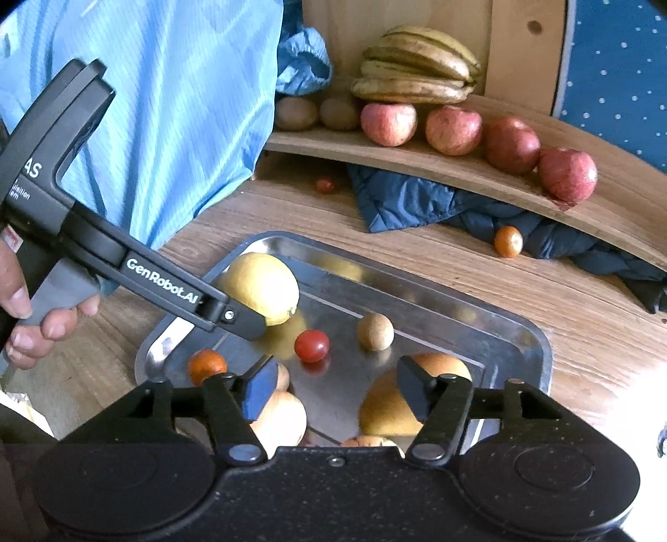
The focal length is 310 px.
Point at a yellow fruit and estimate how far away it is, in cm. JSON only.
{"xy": [255, 279], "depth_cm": 22.3}
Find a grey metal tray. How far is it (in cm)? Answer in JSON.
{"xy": [341, 287], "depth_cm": 27.9}
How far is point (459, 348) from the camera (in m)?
0.231
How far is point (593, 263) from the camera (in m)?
0.272
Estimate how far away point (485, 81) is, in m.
0.292
